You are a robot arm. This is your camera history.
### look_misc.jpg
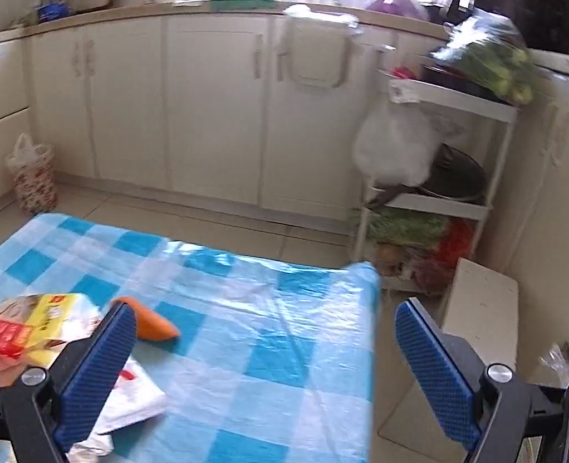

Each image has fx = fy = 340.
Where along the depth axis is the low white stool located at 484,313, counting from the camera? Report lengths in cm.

59.6

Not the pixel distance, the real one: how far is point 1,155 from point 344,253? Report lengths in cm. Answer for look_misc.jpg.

147.5

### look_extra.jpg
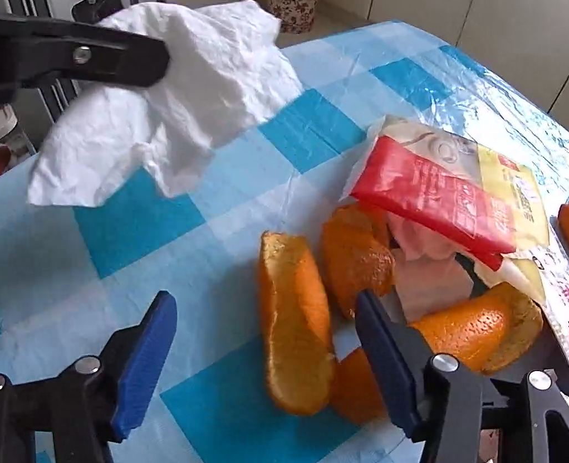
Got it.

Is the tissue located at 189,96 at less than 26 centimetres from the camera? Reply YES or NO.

YES

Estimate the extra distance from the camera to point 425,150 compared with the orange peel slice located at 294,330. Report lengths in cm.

5.0

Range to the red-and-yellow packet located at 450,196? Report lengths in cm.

13.9

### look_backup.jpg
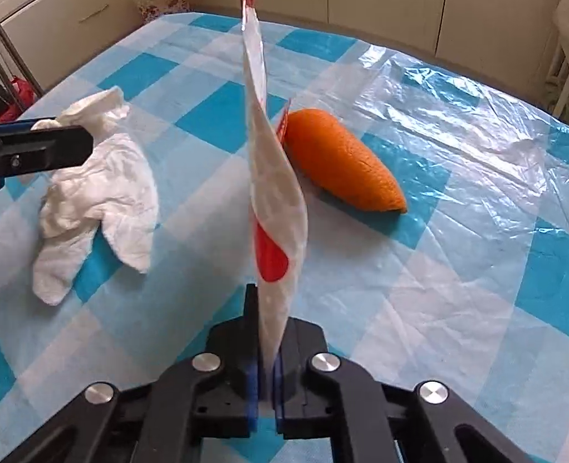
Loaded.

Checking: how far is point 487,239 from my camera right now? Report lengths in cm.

15.0

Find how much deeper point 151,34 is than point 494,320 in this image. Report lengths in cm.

16.3

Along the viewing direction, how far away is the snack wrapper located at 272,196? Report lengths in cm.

8.5

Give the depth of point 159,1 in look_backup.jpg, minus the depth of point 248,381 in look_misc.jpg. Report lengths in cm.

67.2

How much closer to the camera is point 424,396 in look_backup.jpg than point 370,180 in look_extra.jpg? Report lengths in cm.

7.3

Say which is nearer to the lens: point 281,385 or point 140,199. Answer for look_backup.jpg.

point 281,385

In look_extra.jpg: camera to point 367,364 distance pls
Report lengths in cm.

11.1

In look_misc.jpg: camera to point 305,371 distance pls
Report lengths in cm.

28.8

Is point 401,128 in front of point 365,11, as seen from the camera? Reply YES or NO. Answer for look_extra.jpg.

YES

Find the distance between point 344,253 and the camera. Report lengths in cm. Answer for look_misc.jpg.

118.5

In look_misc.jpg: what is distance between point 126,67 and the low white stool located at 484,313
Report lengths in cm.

130.6

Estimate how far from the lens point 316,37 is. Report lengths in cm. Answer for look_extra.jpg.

112.5

